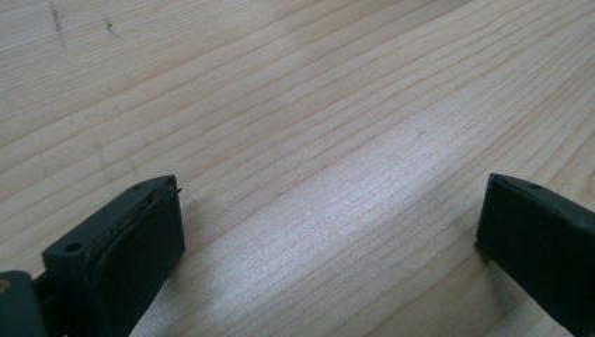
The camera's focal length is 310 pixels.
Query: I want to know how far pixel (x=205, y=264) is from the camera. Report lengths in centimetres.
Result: The depth is 9.4 cm.
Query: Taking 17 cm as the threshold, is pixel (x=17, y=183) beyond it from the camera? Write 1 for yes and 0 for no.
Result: 0
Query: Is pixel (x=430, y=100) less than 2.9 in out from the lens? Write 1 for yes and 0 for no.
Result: 0
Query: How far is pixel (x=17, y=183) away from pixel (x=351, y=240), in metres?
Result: I'd say 0.118 m.
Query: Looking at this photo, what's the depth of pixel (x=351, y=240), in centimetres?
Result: 9.7 cm.
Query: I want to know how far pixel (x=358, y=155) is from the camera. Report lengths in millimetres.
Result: I'd estimate 111 mm.
